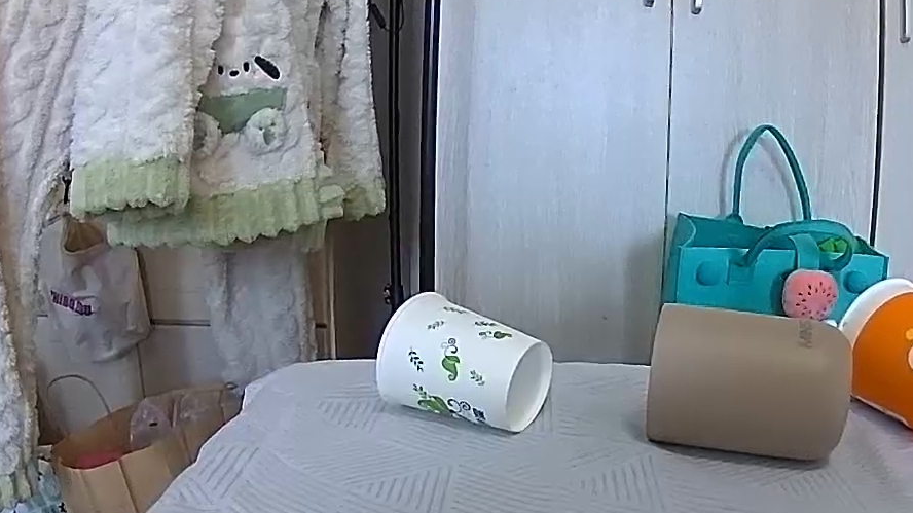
Question: If the camera panned left, would the tan cup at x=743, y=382's distance from the centre of the view grow?
Answer: yes

Question: Would it be wrong to say the part of the teal bag at x=721, y=261 is in the right half of the picture?
Answer: no

Question: In a top-bottom mirrored copy of this photo, which side shows the tan cup, left or right?
Answer: right

